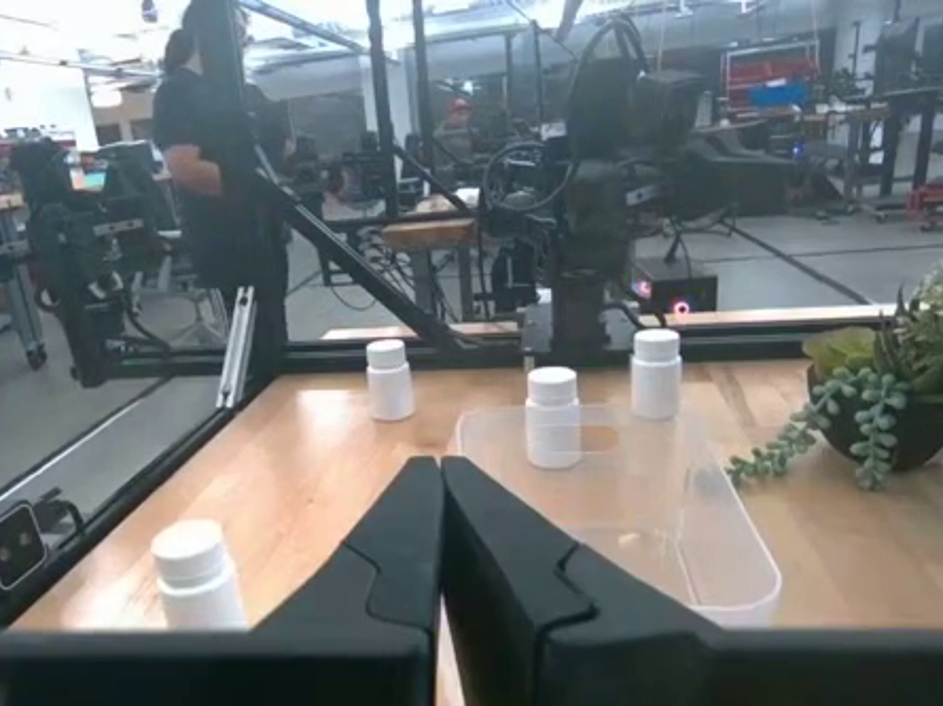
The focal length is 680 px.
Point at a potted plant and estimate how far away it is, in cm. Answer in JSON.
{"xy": [893, 410], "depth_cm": 42.5}
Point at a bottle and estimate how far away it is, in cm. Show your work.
Pixel: (196, 565)
Edges: (157, 586), (234, 570)
Apparent span = √((234 - 157)² + (586 - 570)²) = 79 px
Real span ≈ 3.8 cm
Depth = focal length × real span / apparent span = 680 × 3.8 / 79 = 32.7 cm
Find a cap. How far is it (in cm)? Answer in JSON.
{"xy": [657, 340], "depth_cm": 56.9}
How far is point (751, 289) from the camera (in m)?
3.034
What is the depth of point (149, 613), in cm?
40.3
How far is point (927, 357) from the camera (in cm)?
39.2
